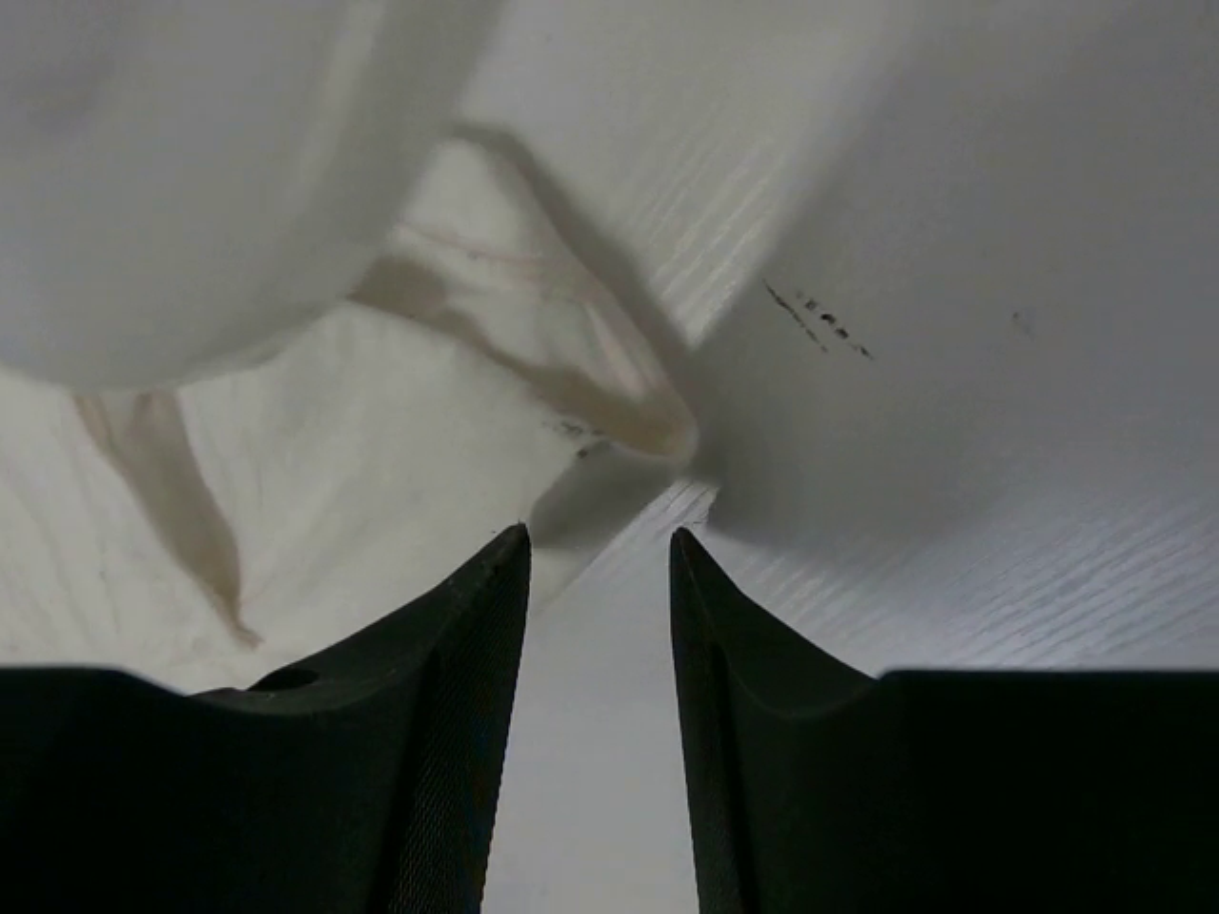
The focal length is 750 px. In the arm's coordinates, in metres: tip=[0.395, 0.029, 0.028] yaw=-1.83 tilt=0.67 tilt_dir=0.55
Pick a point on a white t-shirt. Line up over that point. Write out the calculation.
White t-shirt: at (345, 476)
Going straight down, the gripper lands at: (629, 519)
Error right in the picture: about -0.078 m
Error up in the picture: about -0.005 m (measured parallel to the ground, though from here the point appears above the landing spot)
Picture right, in the arm's axes = (cos(yaw), sin(yaw)) = (cos(-1.83), sin(-1.83)) = (-0.256, -0.967)
Picture up, in the arm's axes = (-sin(yaw), cos(yaw)) = (0.967, -0.256)
Move = error right * picture right + error up * picture up = -0.078 * (-0.256, -0.967) + (-0.005) * (0.967, -0.256) = (0.015, 0.077) m
Goal = tip + move = (0.395, 0.029) + (0.015, 0.077) = (0.410, 0.106) m
Length of the move = sqrt(0.015^2 + 0.077^2) = 0.078 m
Lined up before the move (within 0.02 m)? 0.078 >= 0.02, so no
